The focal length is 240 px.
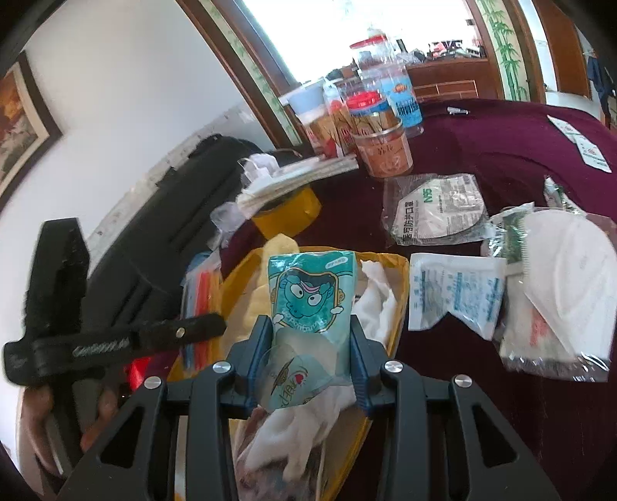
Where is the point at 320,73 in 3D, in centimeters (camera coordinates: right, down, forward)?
(8.2, -118.5, 117.2)

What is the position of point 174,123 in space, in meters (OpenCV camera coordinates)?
(-0.841, -0.859, 1.139)

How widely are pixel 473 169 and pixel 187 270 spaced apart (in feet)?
3.662

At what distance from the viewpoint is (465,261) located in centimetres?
16.8

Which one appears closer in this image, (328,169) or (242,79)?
(328,169)

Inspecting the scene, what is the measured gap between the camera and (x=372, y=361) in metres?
0.083

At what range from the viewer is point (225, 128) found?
4.714 feet

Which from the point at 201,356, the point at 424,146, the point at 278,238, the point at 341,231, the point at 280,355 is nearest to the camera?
the point at 280,355

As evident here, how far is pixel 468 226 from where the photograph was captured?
0.694 ft

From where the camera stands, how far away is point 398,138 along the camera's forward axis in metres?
0.295

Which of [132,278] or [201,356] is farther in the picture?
[132,278]

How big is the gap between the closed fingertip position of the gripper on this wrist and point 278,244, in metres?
0.147

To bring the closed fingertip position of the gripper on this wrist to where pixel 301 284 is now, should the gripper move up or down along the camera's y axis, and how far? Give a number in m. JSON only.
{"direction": "up", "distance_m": 0.024}

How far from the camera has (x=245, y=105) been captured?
4.780ft

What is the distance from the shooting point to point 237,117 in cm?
148.1

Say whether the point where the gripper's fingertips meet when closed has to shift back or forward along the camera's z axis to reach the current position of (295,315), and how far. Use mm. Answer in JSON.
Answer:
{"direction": "back", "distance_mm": 20}

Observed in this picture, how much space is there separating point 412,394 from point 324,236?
269 millimetres

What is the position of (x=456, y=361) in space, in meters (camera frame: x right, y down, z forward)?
(0.115, 0.079, 0.145)

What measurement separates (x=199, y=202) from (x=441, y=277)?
1.216 m

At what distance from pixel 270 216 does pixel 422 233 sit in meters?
0.210

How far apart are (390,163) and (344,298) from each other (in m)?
0.281

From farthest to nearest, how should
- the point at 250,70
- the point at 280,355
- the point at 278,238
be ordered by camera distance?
the point at 250,70 > the point at 278,238 > the point at 280,355

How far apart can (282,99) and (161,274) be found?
120.3cm

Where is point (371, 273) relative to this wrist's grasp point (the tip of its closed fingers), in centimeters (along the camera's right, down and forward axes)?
(5.4, -2.4, 7.2)

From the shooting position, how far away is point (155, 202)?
3.391 ft

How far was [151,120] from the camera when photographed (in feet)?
3.329
